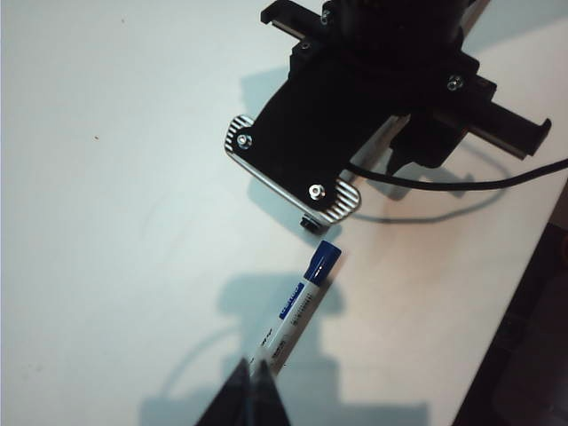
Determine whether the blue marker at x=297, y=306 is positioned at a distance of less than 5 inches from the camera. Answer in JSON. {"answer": false}
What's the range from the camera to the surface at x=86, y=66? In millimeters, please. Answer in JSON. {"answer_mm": 374}
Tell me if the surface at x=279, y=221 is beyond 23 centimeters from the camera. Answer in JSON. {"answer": true}
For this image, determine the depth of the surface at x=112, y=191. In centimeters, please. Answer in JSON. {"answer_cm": 34.0}
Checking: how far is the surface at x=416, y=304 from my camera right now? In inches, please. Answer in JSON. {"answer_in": 11.2}
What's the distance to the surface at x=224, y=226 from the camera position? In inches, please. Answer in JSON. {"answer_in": 12.6}
